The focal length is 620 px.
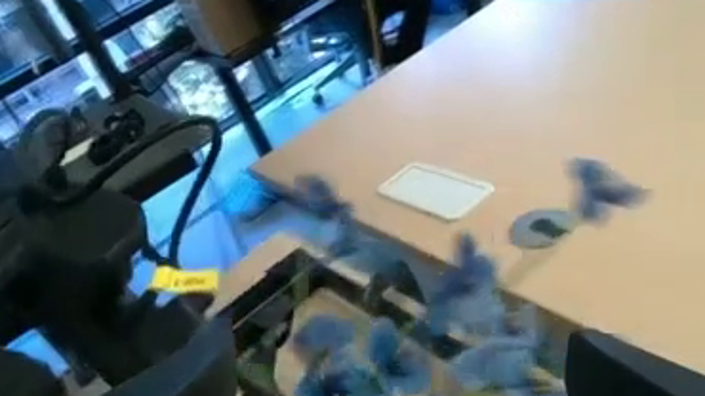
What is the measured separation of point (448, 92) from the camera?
3.905 ft

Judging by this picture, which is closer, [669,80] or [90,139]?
[669,80]

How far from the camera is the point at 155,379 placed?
0.081m

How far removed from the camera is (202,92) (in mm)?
3012

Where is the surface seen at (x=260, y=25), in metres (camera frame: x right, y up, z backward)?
(-0.354, 0.650, -2.416)

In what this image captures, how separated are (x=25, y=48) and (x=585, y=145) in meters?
2.748

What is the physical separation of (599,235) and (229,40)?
1958 millimetres

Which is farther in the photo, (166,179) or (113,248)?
(166,179)

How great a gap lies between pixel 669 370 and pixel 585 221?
68.4cm

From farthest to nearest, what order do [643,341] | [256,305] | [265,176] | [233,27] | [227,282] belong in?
[233,27], [265,176], [227,282], [256,305], [643,341]

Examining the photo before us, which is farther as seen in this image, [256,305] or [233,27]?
[233,27]

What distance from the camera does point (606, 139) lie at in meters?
0.854

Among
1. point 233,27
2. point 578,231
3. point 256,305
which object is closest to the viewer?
point 578,231

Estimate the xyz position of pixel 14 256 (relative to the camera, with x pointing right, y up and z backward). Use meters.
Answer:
(-0.222, -0.038, -0.400)

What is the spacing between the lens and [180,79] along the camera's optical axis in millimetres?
2971

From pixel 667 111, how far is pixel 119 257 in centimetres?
77.0

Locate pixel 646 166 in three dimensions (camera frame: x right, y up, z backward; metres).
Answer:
(0.364, 0.037, -0.773)

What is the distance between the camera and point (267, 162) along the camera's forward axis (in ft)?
4.063

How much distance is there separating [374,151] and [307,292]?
38.0 cm

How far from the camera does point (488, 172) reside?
2.942 feet

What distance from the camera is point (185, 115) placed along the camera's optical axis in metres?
1.149

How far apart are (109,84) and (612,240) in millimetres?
1118

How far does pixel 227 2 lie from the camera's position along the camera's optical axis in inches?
92.16
